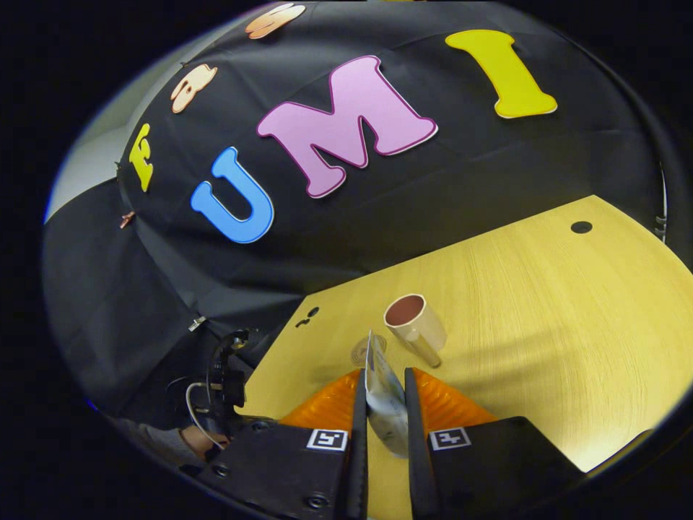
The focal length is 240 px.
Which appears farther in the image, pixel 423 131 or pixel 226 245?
pixel 226 245

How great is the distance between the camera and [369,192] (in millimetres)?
536

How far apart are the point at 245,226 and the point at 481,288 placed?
689mm

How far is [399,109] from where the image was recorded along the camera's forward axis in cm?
38.4

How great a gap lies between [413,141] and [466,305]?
400 mm

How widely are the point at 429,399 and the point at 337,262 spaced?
648mm

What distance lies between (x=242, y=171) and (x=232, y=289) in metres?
0.61

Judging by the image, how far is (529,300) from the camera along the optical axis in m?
0.28

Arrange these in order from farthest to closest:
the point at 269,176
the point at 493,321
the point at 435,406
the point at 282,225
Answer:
1. the point at 282,225
2. the point at 269,176
3. the point at 493,321
4. the point at 435,406

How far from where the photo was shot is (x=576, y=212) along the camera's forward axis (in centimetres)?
33.6

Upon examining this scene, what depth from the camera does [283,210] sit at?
62.5 centimetres

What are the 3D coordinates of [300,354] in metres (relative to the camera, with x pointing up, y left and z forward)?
(-0.301, 0.140, 0.606)

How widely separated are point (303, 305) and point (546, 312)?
0.85m

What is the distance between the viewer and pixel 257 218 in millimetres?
662

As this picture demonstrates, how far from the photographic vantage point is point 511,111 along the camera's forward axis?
300 millimetres

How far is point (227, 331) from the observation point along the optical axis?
3.270 feet

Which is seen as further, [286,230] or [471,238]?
[286,230]

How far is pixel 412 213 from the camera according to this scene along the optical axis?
0.55 meters

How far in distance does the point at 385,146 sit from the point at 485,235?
1.239ft

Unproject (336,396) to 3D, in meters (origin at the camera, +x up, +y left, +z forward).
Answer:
(-0.080, 0.008, 0.101)

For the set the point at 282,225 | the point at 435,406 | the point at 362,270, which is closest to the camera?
the point at 435,406

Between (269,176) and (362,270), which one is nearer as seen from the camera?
(269,176)

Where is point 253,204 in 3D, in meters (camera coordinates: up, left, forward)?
(0.185, 0.278, 0.629)
